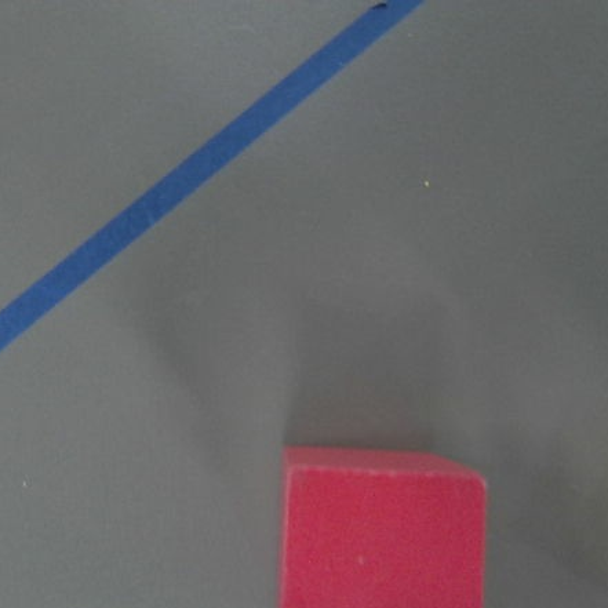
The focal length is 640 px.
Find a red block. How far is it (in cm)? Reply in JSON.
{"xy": [383, 527], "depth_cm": 15.8}
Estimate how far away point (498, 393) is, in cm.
21.1
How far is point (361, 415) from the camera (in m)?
0.21
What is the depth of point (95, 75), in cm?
21.4
